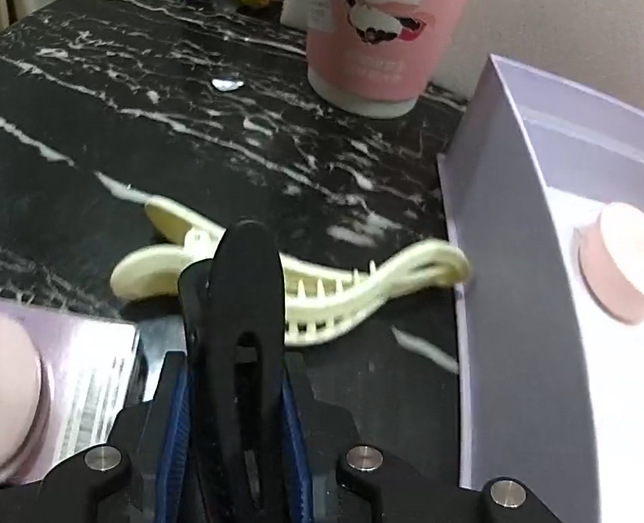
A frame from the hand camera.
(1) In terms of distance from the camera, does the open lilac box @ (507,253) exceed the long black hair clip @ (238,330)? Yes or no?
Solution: yes
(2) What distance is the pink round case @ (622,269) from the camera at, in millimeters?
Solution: 161 mm
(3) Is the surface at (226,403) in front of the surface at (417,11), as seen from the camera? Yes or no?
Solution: yes
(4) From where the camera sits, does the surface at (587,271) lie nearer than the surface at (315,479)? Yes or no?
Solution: no
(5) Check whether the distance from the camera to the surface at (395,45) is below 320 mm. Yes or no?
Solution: yes
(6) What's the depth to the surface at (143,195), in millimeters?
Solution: 167 mm
